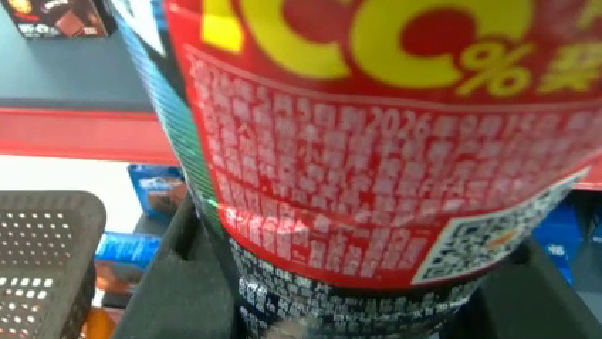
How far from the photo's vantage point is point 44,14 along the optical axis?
0.37 m

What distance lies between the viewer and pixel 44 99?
0.35m

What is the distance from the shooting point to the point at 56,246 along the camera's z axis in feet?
1.24

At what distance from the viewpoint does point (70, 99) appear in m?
0.35

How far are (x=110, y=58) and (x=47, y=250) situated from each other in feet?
0.55

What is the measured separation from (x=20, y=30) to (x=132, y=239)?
1.020 ft

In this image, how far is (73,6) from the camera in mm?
365

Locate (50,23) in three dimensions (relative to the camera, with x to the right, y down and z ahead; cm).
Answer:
(-21.1, -12.3, 37.9)

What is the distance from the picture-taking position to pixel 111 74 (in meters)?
0.36

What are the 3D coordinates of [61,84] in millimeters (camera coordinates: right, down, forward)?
(-187, -67, 355)

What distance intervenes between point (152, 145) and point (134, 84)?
50mm

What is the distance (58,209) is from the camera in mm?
354

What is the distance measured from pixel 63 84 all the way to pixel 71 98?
0.062 ft

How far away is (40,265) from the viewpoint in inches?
15.45

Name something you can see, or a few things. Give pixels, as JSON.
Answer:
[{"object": "red can", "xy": [381, 67]}]
